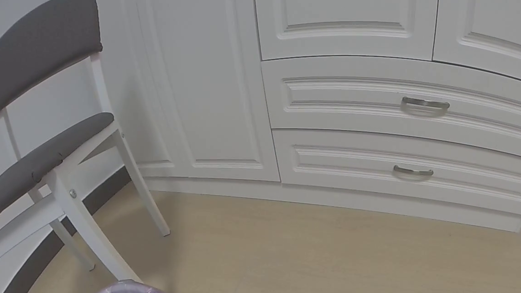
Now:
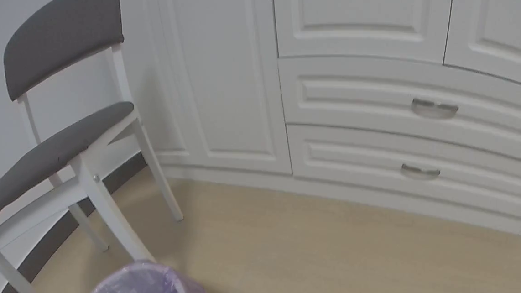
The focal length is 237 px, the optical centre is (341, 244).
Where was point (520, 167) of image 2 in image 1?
[515, 163]
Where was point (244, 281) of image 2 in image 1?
out of view
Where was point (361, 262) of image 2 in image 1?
[357, 270]
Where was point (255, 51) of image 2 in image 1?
[237, 56]
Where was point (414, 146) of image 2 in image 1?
[405, 146]
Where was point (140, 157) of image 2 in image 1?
[124, 171]
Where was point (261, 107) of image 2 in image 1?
[245, 113]
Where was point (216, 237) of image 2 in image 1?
[204, 251]
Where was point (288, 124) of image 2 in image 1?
[274, 129]
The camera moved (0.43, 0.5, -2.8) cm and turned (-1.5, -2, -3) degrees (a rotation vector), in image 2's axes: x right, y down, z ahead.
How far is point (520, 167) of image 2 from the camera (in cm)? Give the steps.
Same point in image 1: (515, 163)
Lens distortion: too large to triangulate
Depth ~ 52.6 cm
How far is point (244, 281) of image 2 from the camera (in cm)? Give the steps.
Same point in image 1: out of view, so can't triangulate
Depth ~ 57.8 cm
